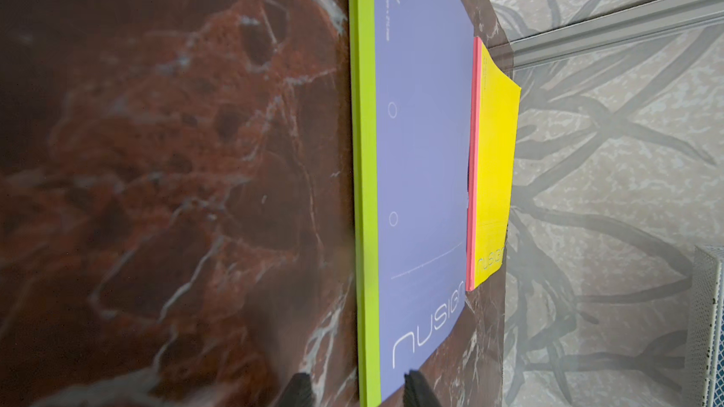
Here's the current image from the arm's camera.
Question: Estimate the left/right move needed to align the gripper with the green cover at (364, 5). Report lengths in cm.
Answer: right by 0.3 cm

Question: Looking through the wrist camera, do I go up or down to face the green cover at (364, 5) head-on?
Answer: up

